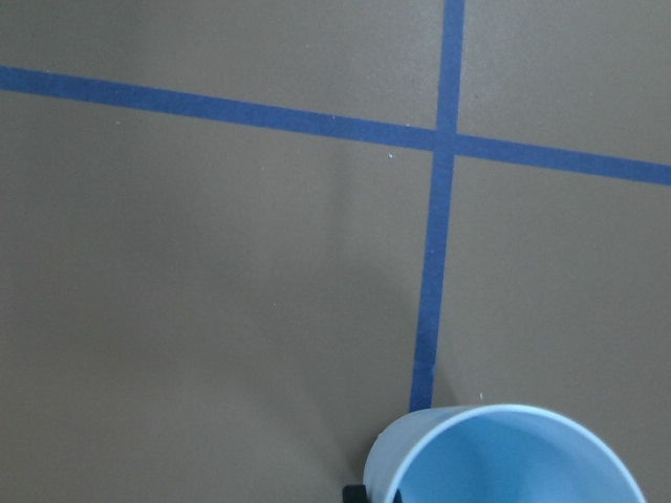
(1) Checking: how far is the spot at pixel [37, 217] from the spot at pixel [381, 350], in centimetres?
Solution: 15.2
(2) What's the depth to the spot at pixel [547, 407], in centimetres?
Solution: 22.1
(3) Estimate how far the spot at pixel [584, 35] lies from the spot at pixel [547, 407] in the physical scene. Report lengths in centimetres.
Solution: 17.7
